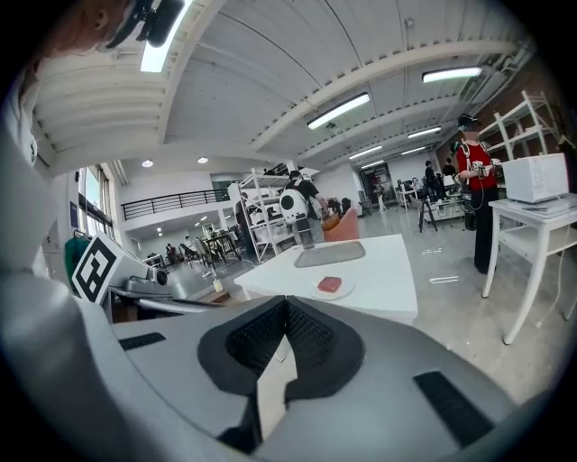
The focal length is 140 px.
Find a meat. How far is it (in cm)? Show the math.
Location: (329, 284)
Edge pixels: (317, 285), (340, 285)
Apparent size = 340 − 317 = 23 px
Physical size ≈ 7.4 cm
Depth = focal length × physical size ÷ apparent size = 140 × 7.4 ÷ 23 = 45.0 cm
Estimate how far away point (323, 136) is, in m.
3.427
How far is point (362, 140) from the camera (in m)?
3.751
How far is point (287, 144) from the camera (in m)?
3.464
